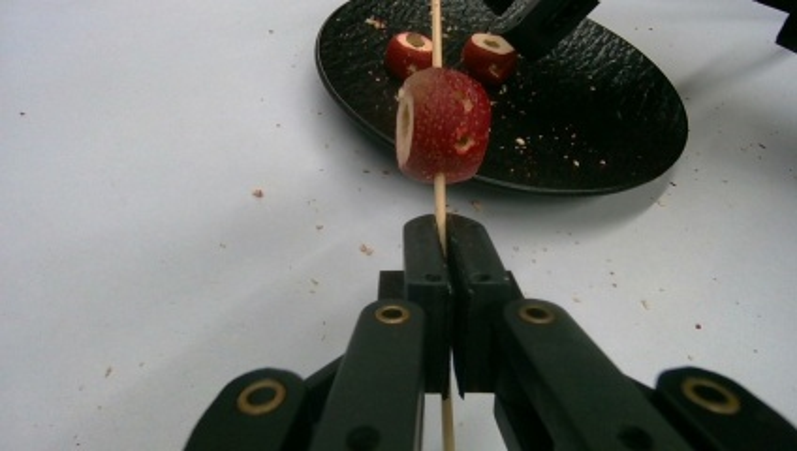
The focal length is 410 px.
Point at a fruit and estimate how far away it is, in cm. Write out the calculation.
Position in the image: (444, 100)
Edges: (439, 171), (447, 70)
Apparent span = sqrt((447 - 439)^2 + (171 - 70)^2) = 101 px
Actual span: about 2.1 cm
Depth = focal length * actual span / apparent span = 410 * 2.1 / 101 = 8.5 cm
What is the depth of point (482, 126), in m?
0.084
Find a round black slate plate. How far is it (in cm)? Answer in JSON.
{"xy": [587, 134], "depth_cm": 21.9}
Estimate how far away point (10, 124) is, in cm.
18.5
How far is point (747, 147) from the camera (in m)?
0.251
